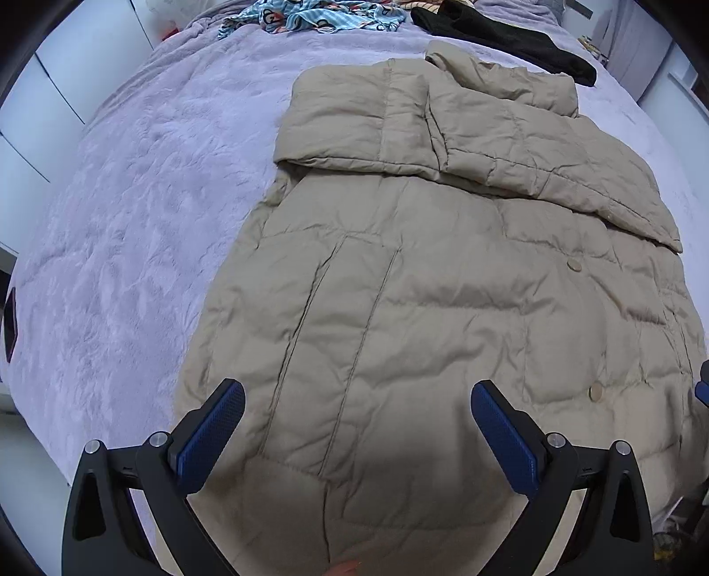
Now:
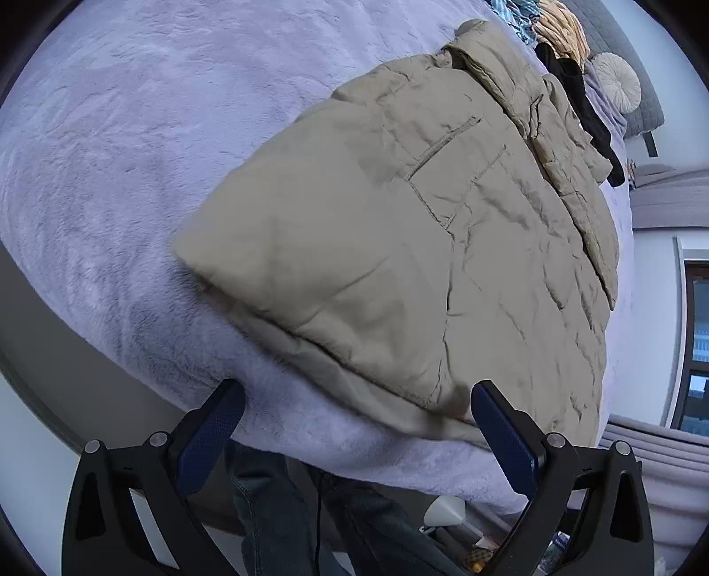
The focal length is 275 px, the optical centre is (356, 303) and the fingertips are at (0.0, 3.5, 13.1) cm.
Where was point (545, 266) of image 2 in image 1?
[527, 380]
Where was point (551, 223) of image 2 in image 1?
[521, 296]
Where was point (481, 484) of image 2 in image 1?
out of view
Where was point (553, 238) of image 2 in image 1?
[533, 316]
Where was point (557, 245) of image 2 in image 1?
[545, 319]
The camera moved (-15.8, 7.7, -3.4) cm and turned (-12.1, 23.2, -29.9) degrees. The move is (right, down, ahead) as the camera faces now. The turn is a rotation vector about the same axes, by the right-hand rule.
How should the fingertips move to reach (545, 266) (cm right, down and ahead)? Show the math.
Match in image 1: (527, 380)
Lens distortion: too large to triangulate
Estimated depth ~ 20.5 cm
Right of the camera ~ 17.1 cm
Down from the camera ~ -3.4 cm
From the fingertips = (right, down, depth) - fingertips = (17.1, -3.4, 20.5) - (0.0, 3.5, 13.1) = (17.1, -6.9, 7.4) cm
Between the fingers? no
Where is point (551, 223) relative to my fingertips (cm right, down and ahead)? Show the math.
Match in image 1: (521, 296)
Lens distortion: too large to triangulate
Estimated depth ~ 21.4 cm
Right of the camera ~ 19.4 cm
Down from the camera ~ -8.0 cm
From the fingertips = (right, down, depth) - fingertips = (19.4, -8.0, 21.4) - (0.0, 3.5, 13.1) = (19.4, -11.5, 8.3) cm
Between the fingers? no
